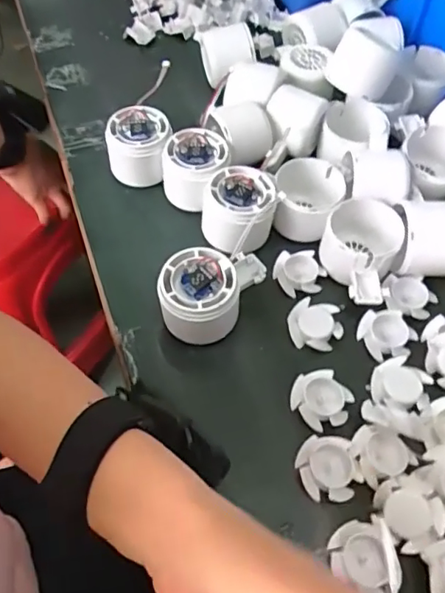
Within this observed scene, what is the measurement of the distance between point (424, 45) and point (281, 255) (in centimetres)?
29.2

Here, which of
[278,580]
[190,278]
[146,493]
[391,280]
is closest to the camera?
[278,580]

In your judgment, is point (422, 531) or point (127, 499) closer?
point (127, 499)

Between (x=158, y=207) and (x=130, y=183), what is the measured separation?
0.035m

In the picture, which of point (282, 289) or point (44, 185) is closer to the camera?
point (282, 289)

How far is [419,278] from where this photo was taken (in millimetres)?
433

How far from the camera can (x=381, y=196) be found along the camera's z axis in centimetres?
44.8

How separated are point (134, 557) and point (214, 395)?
0.193m

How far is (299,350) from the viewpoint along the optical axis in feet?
1.359

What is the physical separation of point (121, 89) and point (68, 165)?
5.63 inches

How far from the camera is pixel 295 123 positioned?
1.551 ft

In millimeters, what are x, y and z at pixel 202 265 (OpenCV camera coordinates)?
(-14, -23, 389)

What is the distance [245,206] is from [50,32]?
15.59 inches

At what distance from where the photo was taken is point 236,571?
0.666 feet

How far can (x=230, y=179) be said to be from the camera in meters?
0.433

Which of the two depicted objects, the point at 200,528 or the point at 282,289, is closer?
the point at 200,528

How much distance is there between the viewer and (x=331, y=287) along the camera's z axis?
1.430ft

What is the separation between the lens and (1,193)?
84.6 centimetres

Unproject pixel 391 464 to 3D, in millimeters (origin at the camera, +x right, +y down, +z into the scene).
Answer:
(113, 112, 371)

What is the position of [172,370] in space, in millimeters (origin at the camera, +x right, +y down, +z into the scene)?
(-40, 58, 422)

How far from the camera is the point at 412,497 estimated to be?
0.339m

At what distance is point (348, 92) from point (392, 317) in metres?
0.223

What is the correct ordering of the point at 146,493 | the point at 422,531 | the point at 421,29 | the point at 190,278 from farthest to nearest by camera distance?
the point at 421,29
the point at 190,278
the point at 422,531
the point at 146,493
